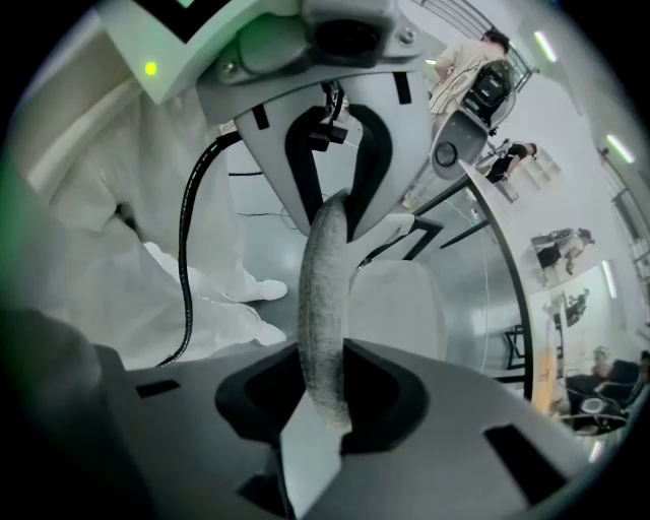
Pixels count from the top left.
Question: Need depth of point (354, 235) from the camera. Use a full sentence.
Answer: From where the picture was taken, point (354, 235) is about 10.7 centimeters away.

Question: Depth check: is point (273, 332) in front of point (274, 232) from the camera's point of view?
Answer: Yes.

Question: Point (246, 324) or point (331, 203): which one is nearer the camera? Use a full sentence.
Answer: For point (246, 324) versus point (331, 203), closer to the camera is point (331, 203).

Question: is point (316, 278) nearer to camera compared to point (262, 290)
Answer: Yes.

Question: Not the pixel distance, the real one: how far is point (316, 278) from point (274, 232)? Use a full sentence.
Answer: Taking depth into account, point (316, 278) and point (274, 232) are 97.3 centimeters apart.

